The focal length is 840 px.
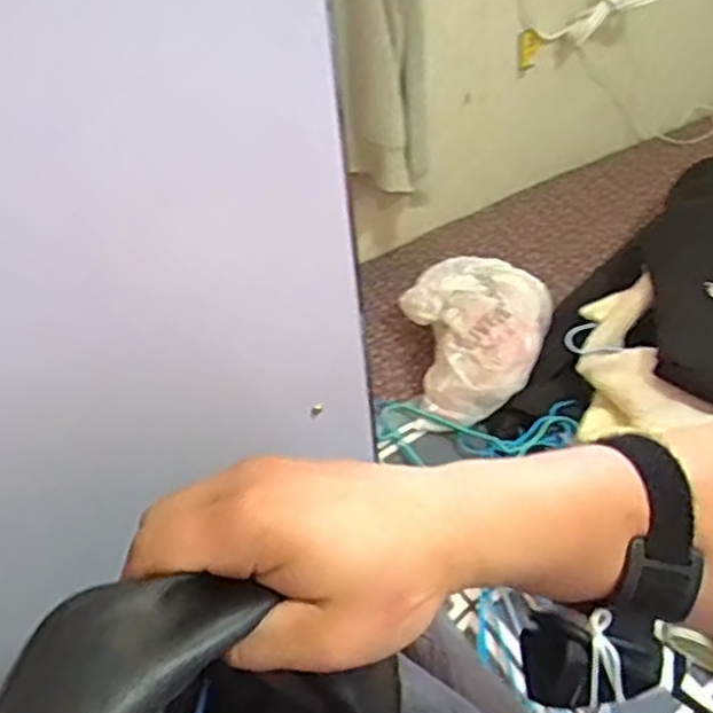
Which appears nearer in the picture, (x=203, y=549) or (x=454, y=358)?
(x=203, y=549)

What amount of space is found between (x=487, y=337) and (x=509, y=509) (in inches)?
37.41

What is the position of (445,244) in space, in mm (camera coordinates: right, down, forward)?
(172, -217, 1608)

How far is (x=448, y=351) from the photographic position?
1282 mm

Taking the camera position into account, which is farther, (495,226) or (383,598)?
(495,226)

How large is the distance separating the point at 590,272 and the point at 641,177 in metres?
0.324

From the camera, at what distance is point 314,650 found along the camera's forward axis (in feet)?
0.953

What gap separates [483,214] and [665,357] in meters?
0.671

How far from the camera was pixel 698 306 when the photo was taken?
46.79 inches

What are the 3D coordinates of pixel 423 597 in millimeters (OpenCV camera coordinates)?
(25, 88, 309)

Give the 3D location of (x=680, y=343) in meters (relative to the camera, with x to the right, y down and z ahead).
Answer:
(0.439, -0.018, 1.118)

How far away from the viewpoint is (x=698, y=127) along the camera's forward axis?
5.744 ft

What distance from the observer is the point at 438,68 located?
4.847 feet

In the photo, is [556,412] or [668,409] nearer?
[668,409]

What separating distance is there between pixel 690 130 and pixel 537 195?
0.372 m

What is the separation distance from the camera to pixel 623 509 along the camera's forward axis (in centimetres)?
33.2

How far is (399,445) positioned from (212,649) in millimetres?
1031

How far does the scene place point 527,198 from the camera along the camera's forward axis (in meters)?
1.712

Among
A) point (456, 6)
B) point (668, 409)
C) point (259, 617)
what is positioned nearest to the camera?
point (259, 617)

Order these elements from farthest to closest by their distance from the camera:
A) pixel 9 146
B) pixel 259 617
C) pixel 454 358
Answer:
1. pixel 454 358
2. pixel 9 146
3. pixel 259 617

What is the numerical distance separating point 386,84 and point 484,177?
534 millimetres

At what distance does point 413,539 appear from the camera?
1.026 ft

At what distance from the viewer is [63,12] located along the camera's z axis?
27.37 inches
